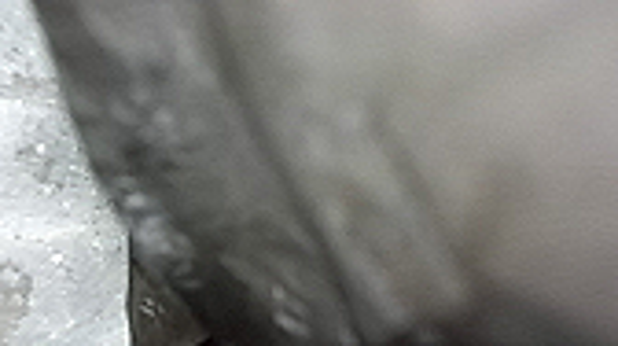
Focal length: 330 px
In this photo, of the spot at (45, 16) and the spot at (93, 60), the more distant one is the spot at (45, 16).
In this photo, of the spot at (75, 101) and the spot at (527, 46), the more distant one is the spot at (75, 101).
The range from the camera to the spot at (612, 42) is 102 mm.
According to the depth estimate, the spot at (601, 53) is 103 mm from the camera.
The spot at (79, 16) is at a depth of 120 mm.
